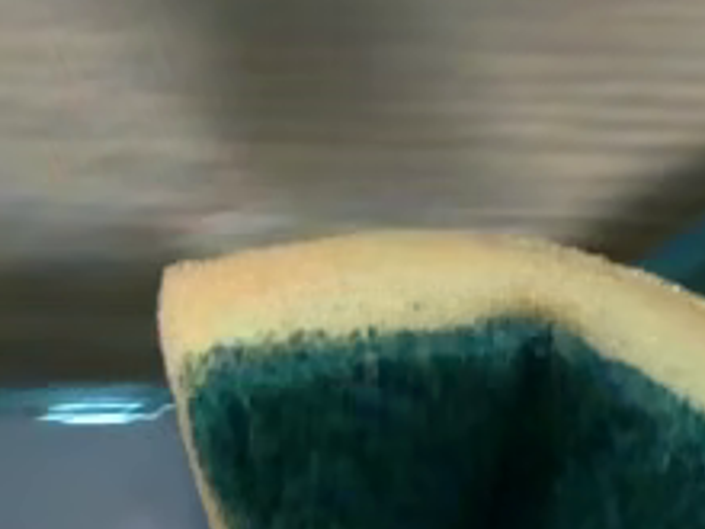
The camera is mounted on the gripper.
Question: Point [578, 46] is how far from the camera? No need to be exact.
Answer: 26 cm.

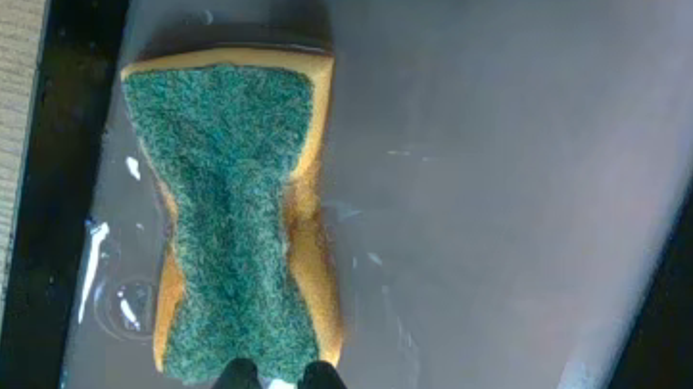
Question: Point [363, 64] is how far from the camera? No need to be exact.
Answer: 18 cm.

